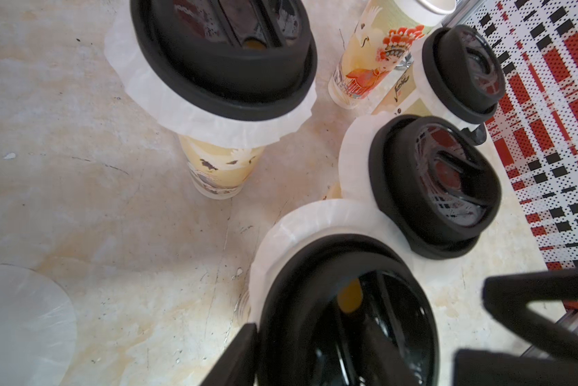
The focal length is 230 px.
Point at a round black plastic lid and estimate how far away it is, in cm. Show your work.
Position in the image: (464, 72)
Opposite edges: (437, 29), (491, 116)
Apparent size = sqrt((491 - 437)**2 + (116 - 29)**2) = 102 px
Actual size ~ 8.7 cm
Depth = focal length * actual size / apparent size = 230 * 8.7 / 102 = 19.6 cm
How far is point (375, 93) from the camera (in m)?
0.427
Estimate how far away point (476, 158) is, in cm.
14.3
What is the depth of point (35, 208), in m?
0.201
